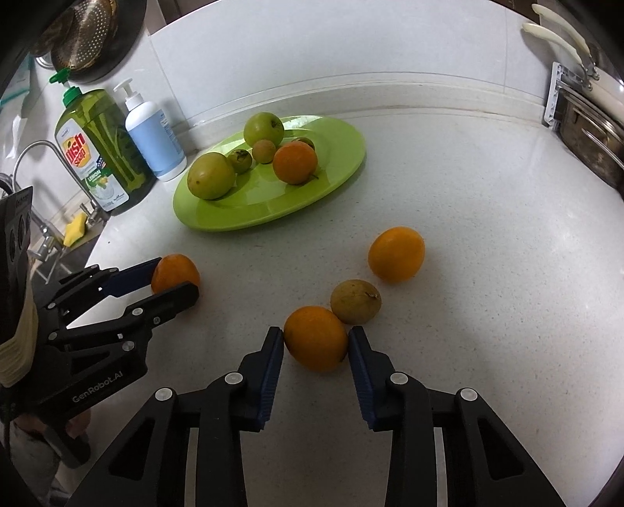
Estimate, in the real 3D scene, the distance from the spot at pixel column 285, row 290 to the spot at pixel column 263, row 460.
11.0 cm
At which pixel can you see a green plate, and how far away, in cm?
column 335, row 171, 19.9 cm
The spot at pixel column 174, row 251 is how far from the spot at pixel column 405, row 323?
21.3 cm
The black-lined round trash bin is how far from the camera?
No black-lined round trash bin visible
